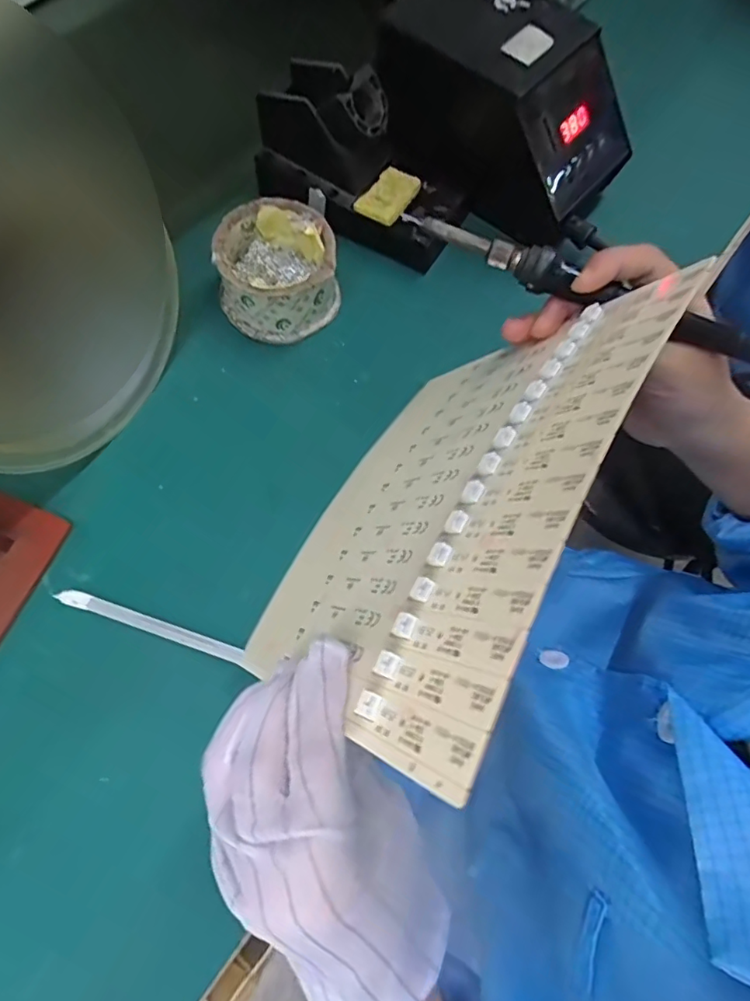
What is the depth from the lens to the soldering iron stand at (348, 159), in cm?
42.5
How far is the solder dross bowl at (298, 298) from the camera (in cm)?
40.0
